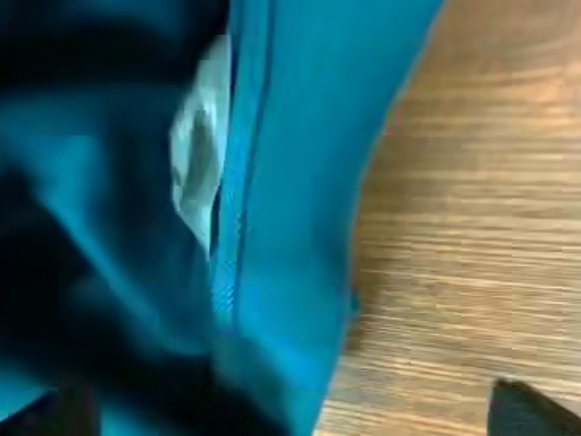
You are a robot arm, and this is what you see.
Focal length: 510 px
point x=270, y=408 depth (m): 0.147
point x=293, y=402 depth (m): 0.144
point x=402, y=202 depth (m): 0.133
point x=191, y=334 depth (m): 0.144
